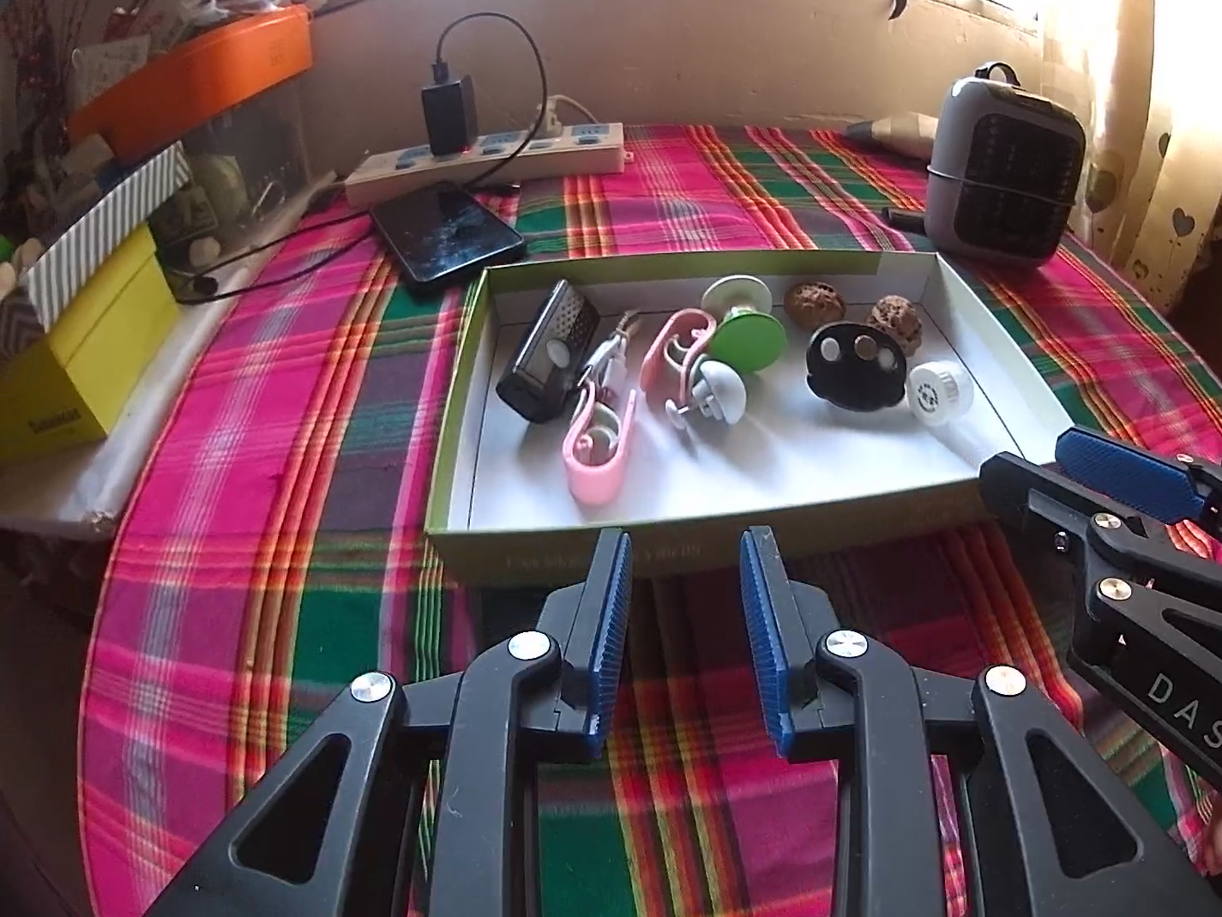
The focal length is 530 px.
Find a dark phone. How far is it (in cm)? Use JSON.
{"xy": [445, 232], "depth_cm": 31.5}
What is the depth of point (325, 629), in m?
0.144
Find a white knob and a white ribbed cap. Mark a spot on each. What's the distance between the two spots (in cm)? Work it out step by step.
White knob: pixel (719, 387), depth ≈ 20.0 cm
White ribbed cap: pixel (939, 387), depth ≈ 20.6 cm
Gap across the image ≈ 9.5 cm
Depth gap = 20.6 − 20.0 = 0.6 cm
Distance = √(gap across the image² + depth gap²) = √(9.5² + 0.6²) = 9.5 cm
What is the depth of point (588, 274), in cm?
24.5
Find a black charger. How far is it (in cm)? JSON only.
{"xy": [450, 117], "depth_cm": 36.7}
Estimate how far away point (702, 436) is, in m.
0.212
